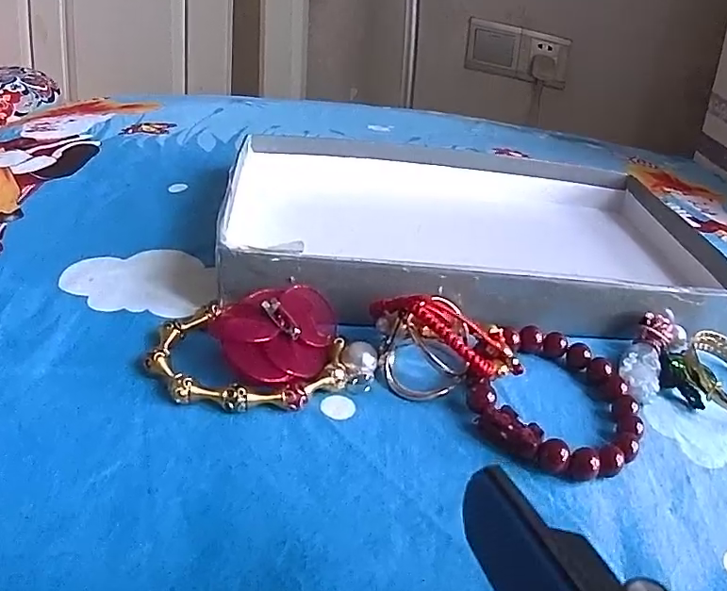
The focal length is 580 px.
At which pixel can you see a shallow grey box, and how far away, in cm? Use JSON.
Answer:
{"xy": [472, 278], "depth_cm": 24.4}

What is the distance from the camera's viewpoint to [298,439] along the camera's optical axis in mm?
191

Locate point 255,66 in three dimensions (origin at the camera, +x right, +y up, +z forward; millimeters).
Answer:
(-166, 383, 907)

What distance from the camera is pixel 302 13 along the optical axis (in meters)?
0.840

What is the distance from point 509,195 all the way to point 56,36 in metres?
0.904

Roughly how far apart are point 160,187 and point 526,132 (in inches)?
16.78

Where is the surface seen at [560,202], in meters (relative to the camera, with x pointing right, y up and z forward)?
(0.148, 0.068, 0.412)

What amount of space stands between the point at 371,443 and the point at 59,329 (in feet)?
0.452

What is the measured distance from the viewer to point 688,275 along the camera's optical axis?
1.109 feet

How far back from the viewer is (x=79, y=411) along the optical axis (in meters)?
0.183

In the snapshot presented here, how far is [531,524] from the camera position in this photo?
0.301ft

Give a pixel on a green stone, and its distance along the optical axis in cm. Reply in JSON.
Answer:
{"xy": [684, 376], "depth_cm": 23.8}

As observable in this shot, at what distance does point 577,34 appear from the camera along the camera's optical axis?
861 millimetres

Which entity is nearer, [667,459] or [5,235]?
[667,459]

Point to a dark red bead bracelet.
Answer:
[557,410]

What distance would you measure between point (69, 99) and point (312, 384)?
0.983m

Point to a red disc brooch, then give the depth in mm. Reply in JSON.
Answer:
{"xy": [274, 344], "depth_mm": 203}

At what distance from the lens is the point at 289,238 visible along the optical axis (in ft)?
1.011

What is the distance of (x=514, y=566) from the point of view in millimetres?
93

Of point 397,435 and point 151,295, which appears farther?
point 151,295

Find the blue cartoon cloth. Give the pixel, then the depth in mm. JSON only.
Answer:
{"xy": [133, 495], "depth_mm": 158}
